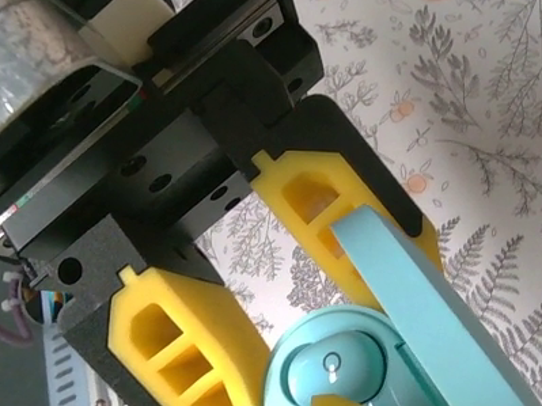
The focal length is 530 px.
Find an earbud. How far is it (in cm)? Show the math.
Location: (345, 365)
Endpoints: (287, 378), (385, 362)
Size in the image = √((385 - 287)² + (378 - 362)²) = 99 px
True size ≈ 2.1 cm
Distance from the camera = focal length × true size / size in the image = 530 × 2.1 / 99 = 11.2 cm
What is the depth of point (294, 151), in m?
0.114
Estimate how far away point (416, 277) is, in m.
0.082
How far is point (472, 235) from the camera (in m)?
0.320
